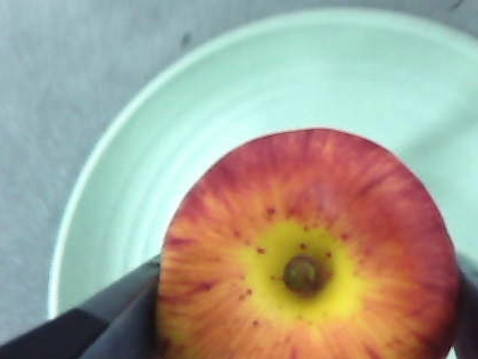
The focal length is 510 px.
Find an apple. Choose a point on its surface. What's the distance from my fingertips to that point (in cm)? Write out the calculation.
Where the fingertips would meet: pixel (311, 261), depth ≈ 13.4 cm
Apple: pixel (308, 280), depth ≈ 9.8 cm
Forward = object depth - fingertip depth = 9.8 - 13.4 = -3.6 cm
Right of the fingertips ≈ 0.0 cm
Down from the fingertips ≈ -0.3 cm
Total distance = √(forward² + right² + down²) = √((-3.6)² + 0.0² + (-0.3)²) = 3.6 cm
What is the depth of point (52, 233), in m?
0.213
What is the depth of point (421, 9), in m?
0.223
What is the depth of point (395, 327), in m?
0.096
